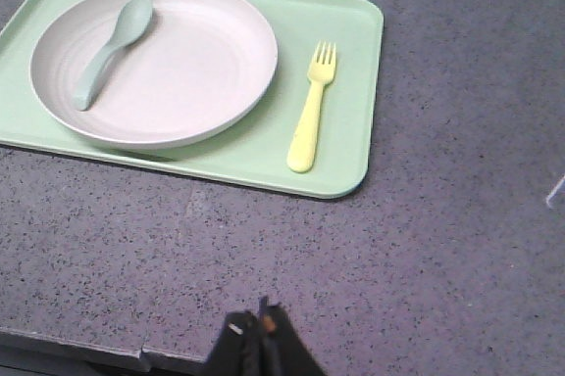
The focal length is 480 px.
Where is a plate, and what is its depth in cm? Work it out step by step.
Location: (199, 68)
Edges: (29, 70), (274, 70)
Apparent span = 274 − 29 = 245 px
True span ≈ 21.7 cm
Distance from the camera = focal length × true span ÷ apparent span = 480 × 21.7 ÷ 245 = 42.5 cm
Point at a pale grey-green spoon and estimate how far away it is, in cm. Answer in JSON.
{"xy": [134, 17], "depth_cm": 48.9}
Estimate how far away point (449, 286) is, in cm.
34.9
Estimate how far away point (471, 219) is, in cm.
37.9
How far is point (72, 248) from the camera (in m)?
0.369
